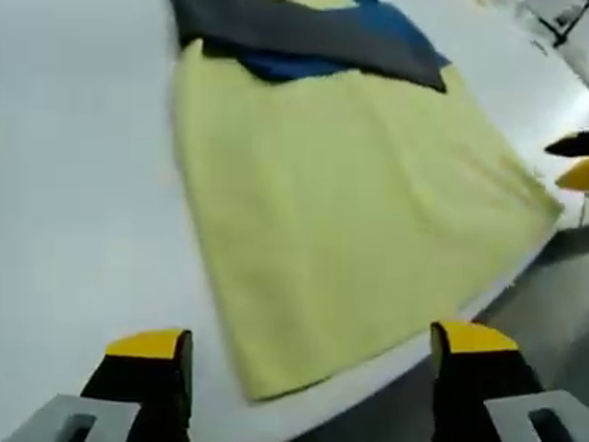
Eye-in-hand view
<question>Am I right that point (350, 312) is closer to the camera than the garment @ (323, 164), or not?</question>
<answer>yes</answer>
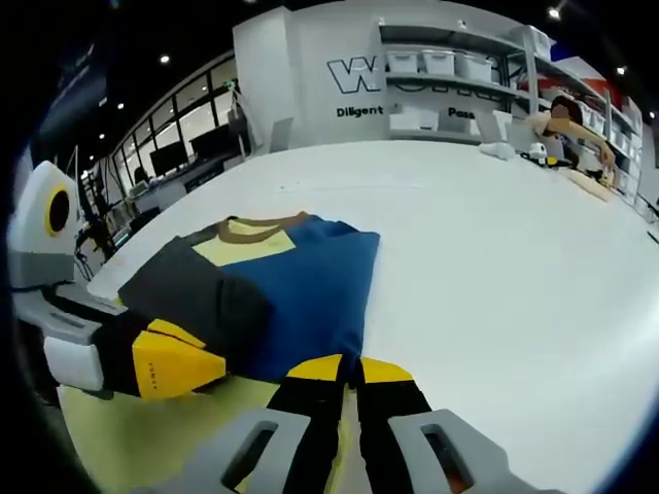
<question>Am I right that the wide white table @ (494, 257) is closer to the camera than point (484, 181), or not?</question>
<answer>yes</answer>
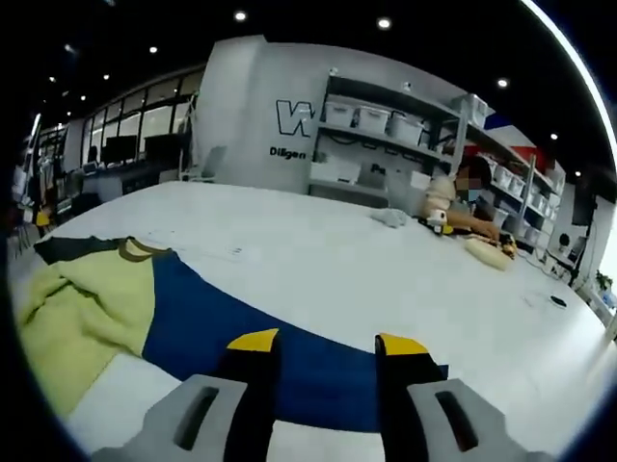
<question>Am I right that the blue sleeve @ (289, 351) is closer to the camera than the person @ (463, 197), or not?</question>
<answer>yes</answer>
